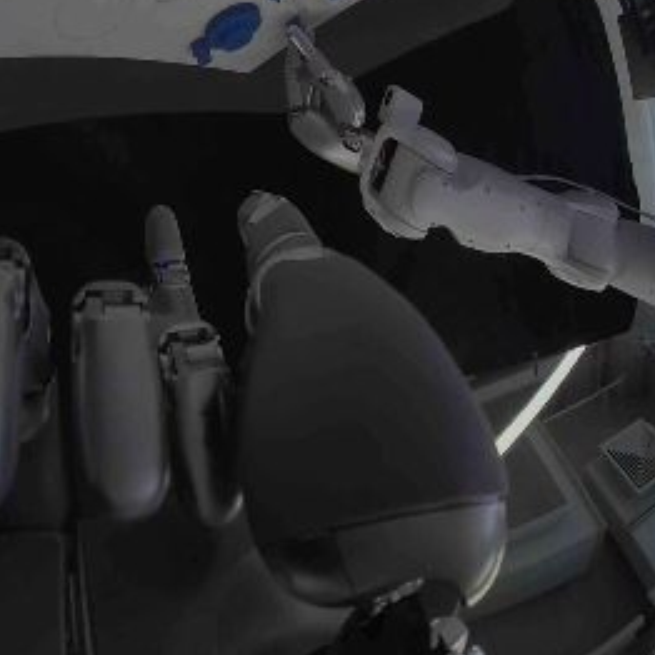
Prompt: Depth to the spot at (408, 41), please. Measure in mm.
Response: 608 mm

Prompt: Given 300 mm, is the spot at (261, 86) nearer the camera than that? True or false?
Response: false

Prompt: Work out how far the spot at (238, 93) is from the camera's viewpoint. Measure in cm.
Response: 50.7 cm

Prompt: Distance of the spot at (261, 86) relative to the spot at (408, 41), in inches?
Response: 13.4 in

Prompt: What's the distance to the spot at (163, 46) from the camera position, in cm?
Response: 25.8 cm

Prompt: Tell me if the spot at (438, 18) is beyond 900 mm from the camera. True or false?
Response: false

